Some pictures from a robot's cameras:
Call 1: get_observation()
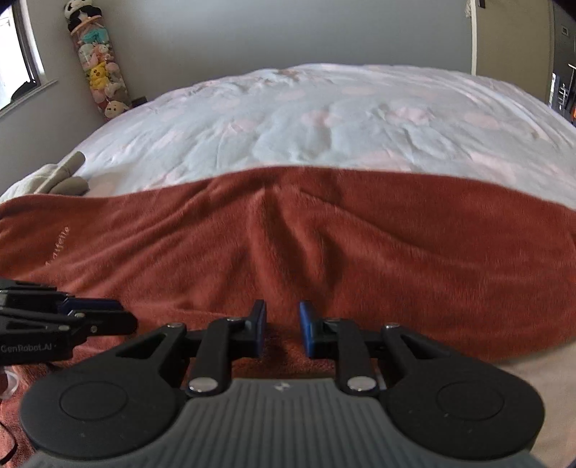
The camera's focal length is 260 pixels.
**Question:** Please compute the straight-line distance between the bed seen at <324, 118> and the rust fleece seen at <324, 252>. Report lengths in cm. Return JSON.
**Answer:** {"answer_cm": 30.1}

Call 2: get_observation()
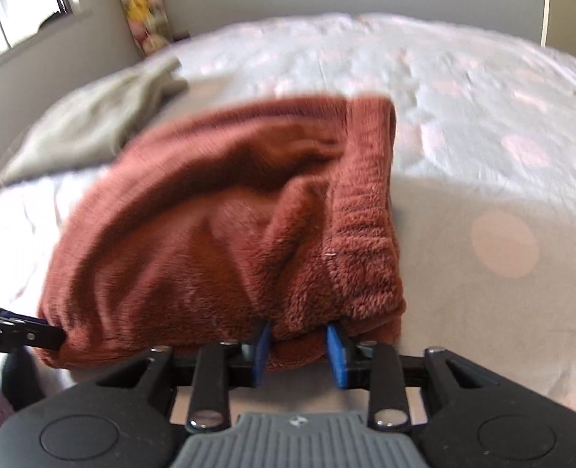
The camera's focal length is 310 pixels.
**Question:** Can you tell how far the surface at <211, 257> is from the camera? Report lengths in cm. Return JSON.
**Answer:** {"answer_cm": 17.1}

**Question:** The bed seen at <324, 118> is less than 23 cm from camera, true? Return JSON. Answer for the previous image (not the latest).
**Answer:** {"answer": false}

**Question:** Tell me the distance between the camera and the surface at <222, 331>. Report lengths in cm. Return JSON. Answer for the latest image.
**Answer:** {"answer_cm": 15.3}

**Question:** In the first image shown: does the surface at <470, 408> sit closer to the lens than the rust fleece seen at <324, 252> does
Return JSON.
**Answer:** {"answer": true}

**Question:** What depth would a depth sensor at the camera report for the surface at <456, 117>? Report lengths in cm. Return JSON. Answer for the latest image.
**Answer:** {"answer_cm": 37.4}

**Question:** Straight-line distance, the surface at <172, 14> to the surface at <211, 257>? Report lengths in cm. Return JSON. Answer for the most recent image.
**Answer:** {"answer_cm": 230.1}

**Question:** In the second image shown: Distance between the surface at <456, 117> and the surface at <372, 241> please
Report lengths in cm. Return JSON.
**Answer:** {"answer_cm": 35.0}

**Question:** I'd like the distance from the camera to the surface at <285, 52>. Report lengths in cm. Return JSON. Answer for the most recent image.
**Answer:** {"answer_cm": 66.5}

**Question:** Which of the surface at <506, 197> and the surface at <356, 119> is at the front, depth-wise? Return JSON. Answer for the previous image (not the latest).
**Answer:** {"answer": "surface at <506, 197>"}

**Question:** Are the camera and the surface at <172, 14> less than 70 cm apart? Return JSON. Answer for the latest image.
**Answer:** {"answer": false}

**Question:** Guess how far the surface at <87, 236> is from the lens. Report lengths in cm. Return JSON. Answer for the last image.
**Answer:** {"answer_cm": 19.0}

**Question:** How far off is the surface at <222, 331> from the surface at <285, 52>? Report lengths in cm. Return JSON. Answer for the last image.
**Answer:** {"answer_cm": 70.6}

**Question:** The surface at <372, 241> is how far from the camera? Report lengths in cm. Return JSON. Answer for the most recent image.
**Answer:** {"answer_cm": 13.7}

